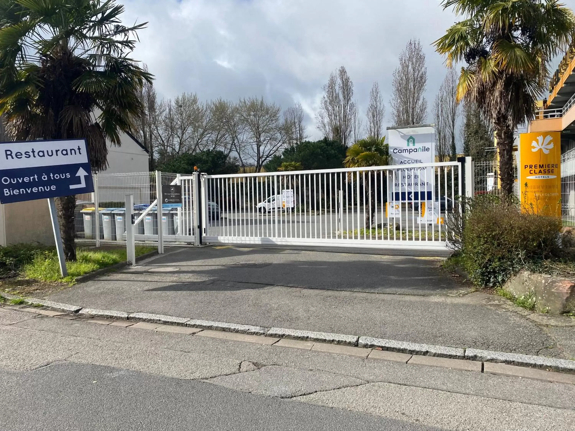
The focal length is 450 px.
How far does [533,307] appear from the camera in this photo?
6.00 meters

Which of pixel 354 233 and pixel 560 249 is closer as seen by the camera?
pixel 560 249

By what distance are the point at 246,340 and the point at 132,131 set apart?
7155 millimetres

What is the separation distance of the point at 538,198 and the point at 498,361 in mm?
4015

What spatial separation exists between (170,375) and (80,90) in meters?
6.92

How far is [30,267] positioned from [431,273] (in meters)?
8.15

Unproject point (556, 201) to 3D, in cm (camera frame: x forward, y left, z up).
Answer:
(1010, -610, 32)

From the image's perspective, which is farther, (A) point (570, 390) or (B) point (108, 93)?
(B) point (108, 93)

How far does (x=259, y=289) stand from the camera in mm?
7711

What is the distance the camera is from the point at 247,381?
427cm

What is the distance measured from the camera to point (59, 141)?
8.59 meters

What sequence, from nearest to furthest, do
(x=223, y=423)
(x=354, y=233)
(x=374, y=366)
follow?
(x=223, y=423) → (x=374, y=366) → (x=354, y=233)

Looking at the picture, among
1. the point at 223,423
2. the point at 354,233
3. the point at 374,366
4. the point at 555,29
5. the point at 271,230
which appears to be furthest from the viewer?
the point at 271,230

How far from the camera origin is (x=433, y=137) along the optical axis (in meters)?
13.8

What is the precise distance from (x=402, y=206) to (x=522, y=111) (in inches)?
125

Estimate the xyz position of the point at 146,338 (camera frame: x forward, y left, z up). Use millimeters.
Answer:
(5672, 1800, -1568)

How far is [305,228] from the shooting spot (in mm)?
11242

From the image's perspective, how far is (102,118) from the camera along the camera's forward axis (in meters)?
10.1

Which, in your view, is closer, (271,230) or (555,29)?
(555,29)

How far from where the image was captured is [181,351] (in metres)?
5.14

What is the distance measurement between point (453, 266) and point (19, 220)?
11.2 meters

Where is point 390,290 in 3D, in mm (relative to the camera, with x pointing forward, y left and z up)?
(7316, -1699, -1236)

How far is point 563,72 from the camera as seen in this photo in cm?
2752
